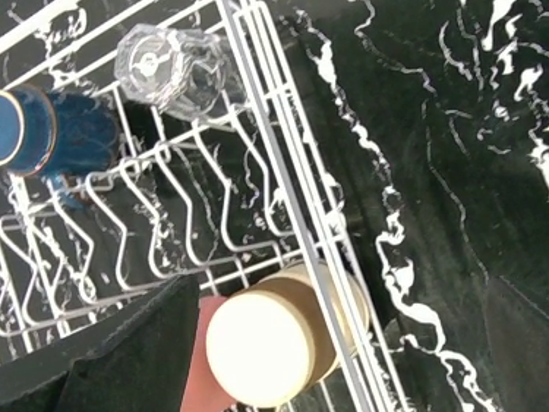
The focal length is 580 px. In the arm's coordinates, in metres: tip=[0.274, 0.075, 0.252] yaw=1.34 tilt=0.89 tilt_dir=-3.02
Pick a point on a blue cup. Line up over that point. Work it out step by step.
Blue cup: pixel (27, 132)
Where the gripper would land: (489, 228)
Error right in the image ≈ -0.279 m
Error up in the image ≈ 0.063 m
Image right, in the arm's axes = (cos(yaw), sin(yaw)) = (cos(1.34), sin(1.34)) = (0.229, 0.973)
Image up, in the arm's axes = (-sin(yaw), cos(yaw)) = (-0.973, 0.229)
Move = error right × image right + error up × image up = -0.279 × (0.229, 0.973) + 0.063 × (-0.973, 0.229) = (-0.125, -0.257) m
New position = tip + move = (0.274, 0.075) + (-0.125, -0.257) = (0.149, -0.182) m
Length of the move = √((-0.125)² + (-0.257)²) = 0.286 m
Lined up already (within 0.02 m)? 0.286 ≥ 0.02, so no
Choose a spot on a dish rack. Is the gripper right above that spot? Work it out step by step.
Dish rack: pixel (229, 198)
Where the gripper would land: (489, 228)
Error right in the image ≈ -0.194 m
Error up in the image ≈ 0.018 m
Image right, in the arm's axes = (cos(yaw), sin(yaw)) = (cos(1.34), sin(1.34)) = (0.229, 0.973)
Image up, in the arm's axes = (-sin(yaw), cos(yaw)) = (-0.973, 0.229)
Move = error right × image right + error up × image up = -0.194 × (0.229, 0.973) + 0.018 × (-0.973, 0.229) = (-0.062, -0.185) m
New position = tip + move = (0.274, 0.075) + (-0.062, -0.185) = (0.212, -0.110) m
Length of the move = √((-0.062)² + (-0.185)²) = 0.195 m
Lined up (within 0.02 m)? 0.195 ≥ 0.02, so no
